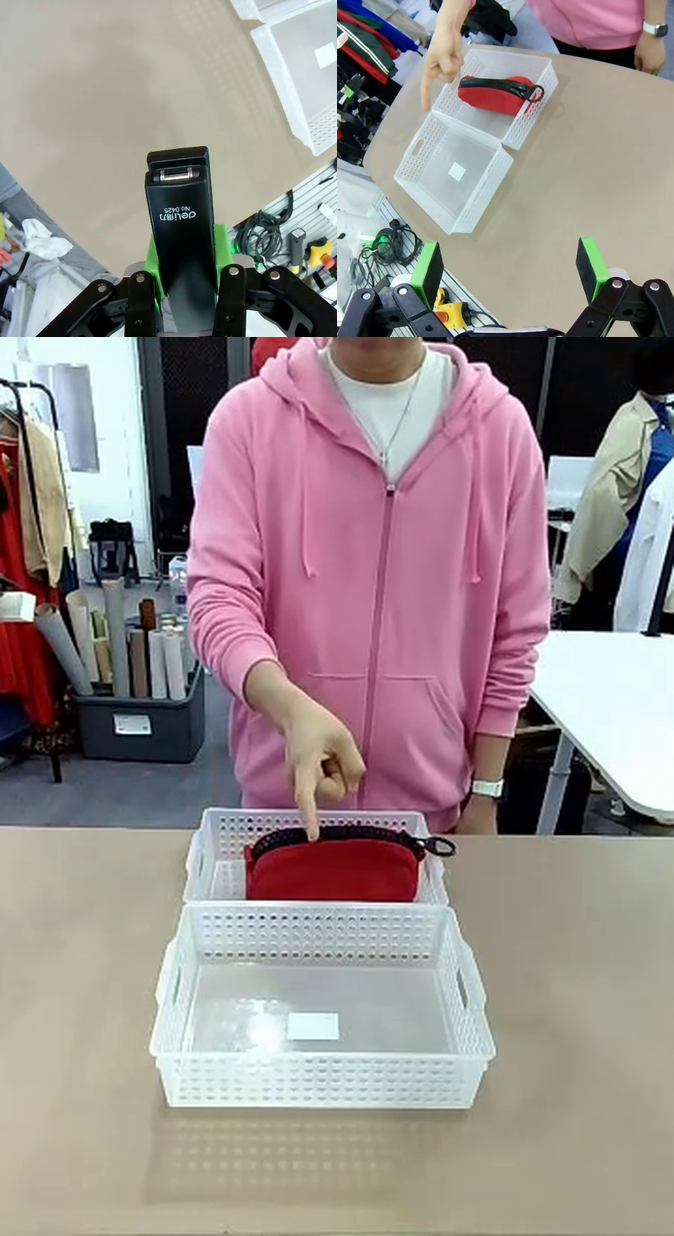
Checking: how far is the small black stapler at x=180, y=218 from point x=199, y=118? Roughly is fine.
29 cm
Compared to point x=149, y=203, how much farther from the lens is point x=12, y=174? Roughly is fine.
26 cm
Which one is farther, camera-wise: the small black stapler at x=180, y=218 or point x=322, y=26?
point x=322, y=26
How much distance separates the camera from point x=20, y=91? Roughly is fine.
32 cm
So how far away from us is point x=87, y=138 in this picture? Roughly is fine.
36 cm
